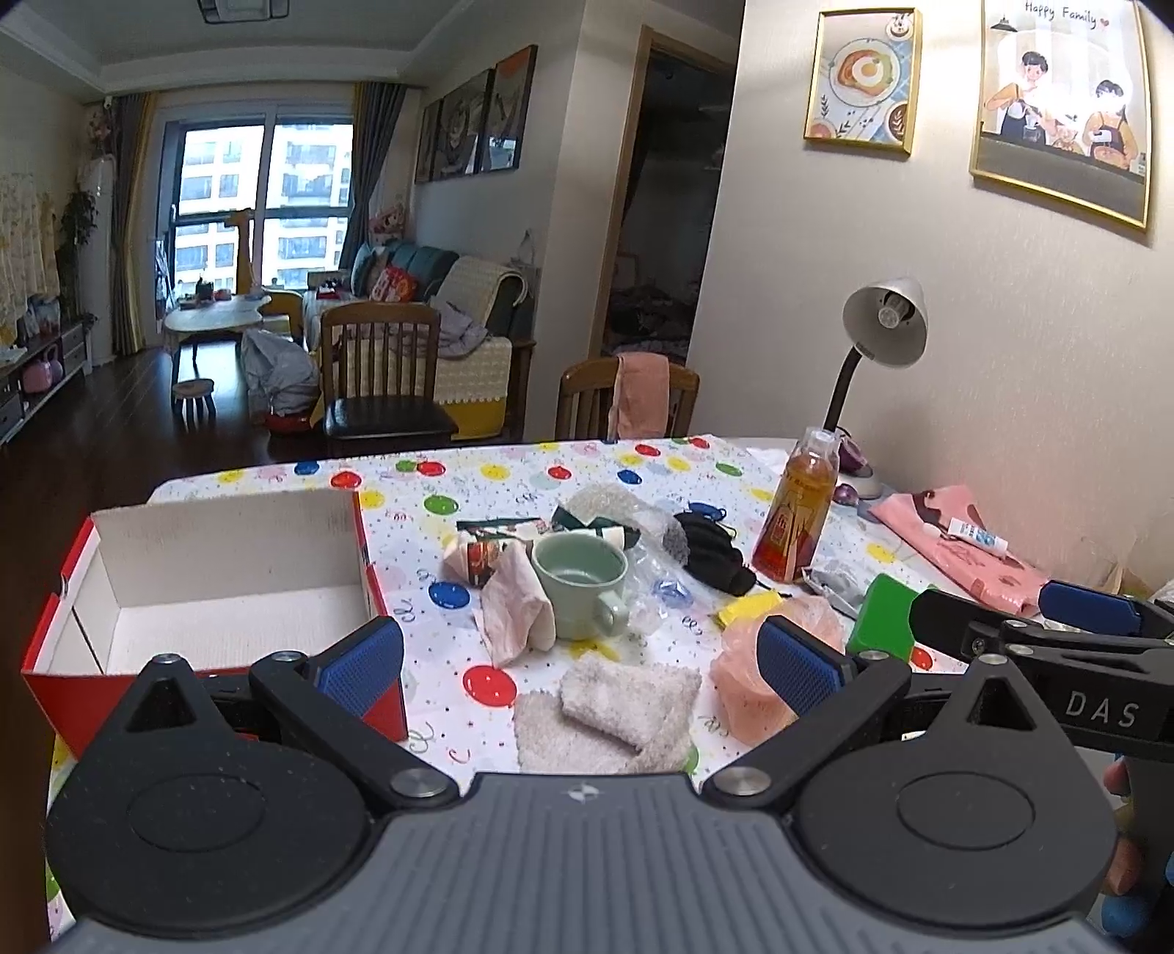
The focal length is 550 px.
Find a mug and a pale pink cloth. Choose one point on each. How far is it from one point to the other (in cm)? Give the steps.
Mug: at (585, 601), depth ≈ 45.7 cm
Pale pink cloth: at (637, 415), depth ≈ 143.7 cm
Offset across the image ≈ 32.3 cm
Depth offset = 143.7 - 45.7 = 98.0 cm
Straight-line distance = √(offset across the image² + depth offset²) = √(32.3² + 98.0²) = 103.2 cm
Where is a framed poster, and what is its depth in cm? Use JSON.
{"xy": [862, 100], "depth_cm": 85.2}
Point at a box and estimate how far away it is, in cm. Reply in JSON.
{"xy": [218, 581], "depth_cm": 43.5}
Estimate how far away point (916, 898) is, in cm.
3.2
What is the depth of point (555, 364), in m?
2.438
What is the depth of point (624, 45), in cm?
181.8
